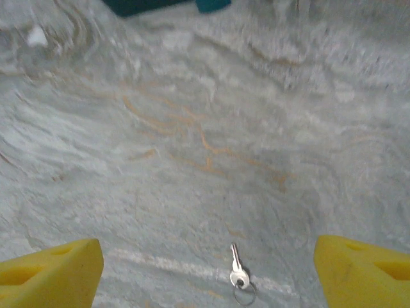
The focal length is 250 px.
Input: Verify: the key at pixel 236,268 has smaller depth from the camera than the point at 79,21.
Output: yep
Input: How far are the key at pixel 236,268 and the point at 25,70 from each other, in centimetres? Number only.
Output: 24.5
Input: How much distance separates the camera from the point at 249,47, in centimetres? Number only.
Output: 17.8
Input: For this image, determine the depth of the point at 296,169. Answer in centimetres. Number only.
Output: 16.8
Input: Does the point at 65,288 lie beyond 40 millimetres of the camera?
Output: yep
